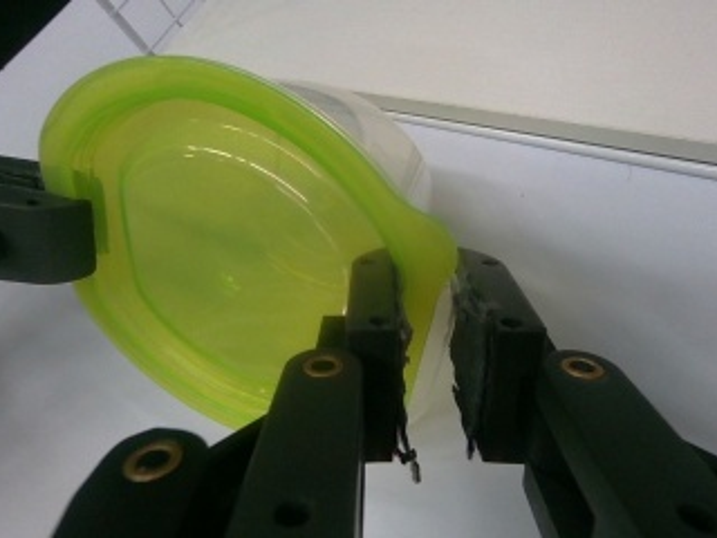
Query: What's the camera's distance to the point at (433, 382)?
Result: The depth is 150 millimeters.
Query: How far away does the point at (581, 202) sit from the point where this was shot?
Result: About 163 millimeters from the camera.
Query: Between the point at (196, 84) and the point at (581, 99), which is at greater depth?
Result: The point at (581, 99) is further.
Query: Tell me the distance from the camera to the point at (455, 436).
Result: 143 millimeters from the camera.
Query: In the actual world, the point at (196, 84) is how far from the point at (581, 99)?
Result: Around 130 millimeters, point to point.
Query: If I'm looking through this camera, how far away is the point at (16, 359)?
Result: 231 millimeters.
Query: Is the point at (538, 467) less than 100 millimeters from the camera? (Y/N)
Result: Y
